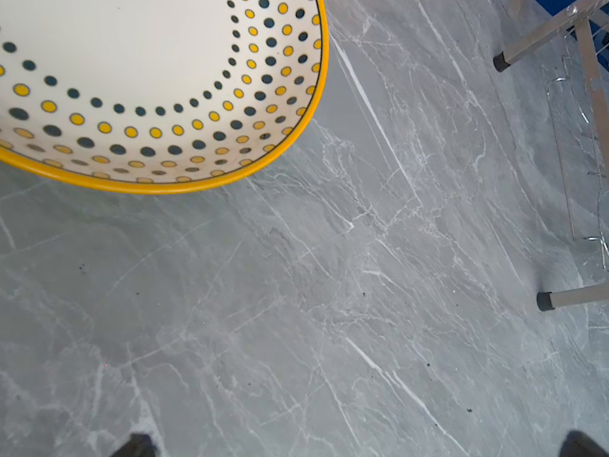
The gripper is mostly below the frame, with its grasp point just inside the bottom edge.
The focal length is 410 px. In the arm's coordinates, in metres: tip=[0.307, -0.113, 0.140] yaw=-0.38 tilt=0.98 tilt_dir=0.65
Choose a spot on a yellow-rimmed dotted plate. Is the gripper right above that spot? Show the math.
Yellow-rimmed dotted plate: pixel (81, 7)
Spot straight below the gripper: (195, 413)
Gap right in the picture ≈ -0.075 m
Gap up in the picture ≈ 0.169 m
Picture right, in the arm's axes = (cos(yaw), sin(yaw)) = (cos(-0.38), sin(-0.38)) = (0.929, -0.371)
Picture up, in the arm's axes = (-sin(yaw), cos(yaw)) = (0.371, 0.929)
Move = gap right × picture right + gap up × picture up = -0.075 × (0.929, -0.371) + 0.169 × (0.371, 0.929) = (-0.007, 0.185) m
Target = tip + move = (0.307, -0.113) + (-0.007, 0.185) = (0.300, 0.072) m
Length of the move = √((-0.007)² + 0.185²) = 0.185 m
Lined up (within 0.02 m)? 0.185 ≥ 0.02, so no
